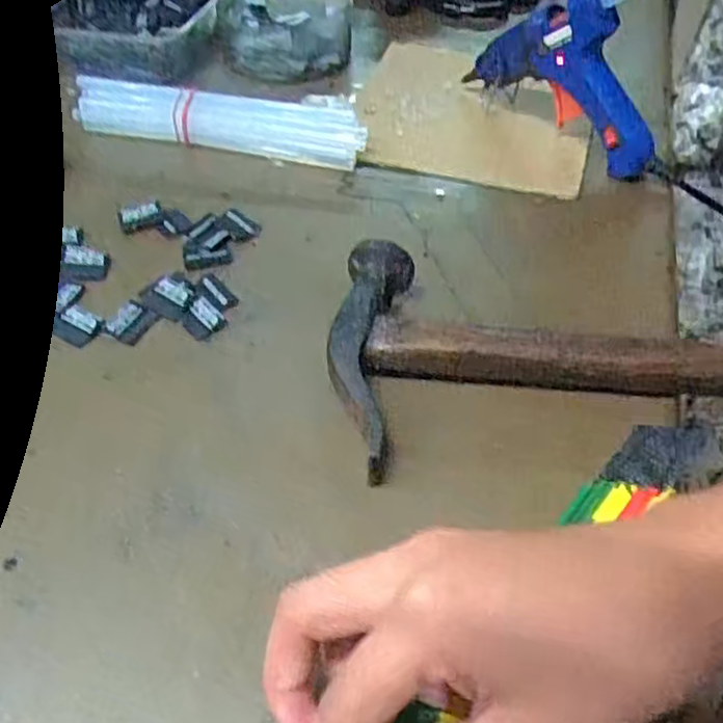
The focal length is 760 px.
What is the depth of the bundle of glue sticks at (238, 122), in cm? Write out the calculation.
Opposite edges: (77, 100), (365, 141)
Actual span ≈ 18.4 cm
Apparent span = √((365 − 77)² + (141 − 100)²) = 291 px
Depth = focal length × actual span ÷ apparent span = 760 × 18.4 ÷ 291 = 48.1 cm
